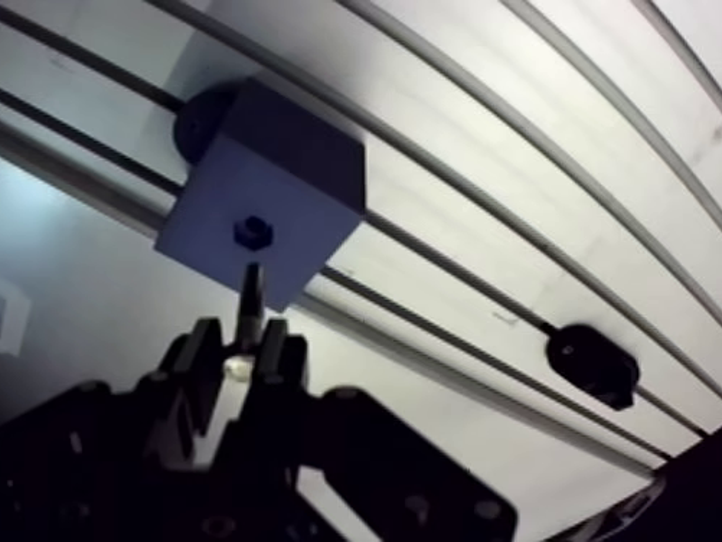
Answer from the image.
If a hook dragged the dark bolt located at column 251, row 228 horizontally until it lined up with the picture's centre, would it move right or left? -> right
If you covered the half of the photo that does show the dark bolt located at column 251, row 228, which half would stay visible, left or right? -> right
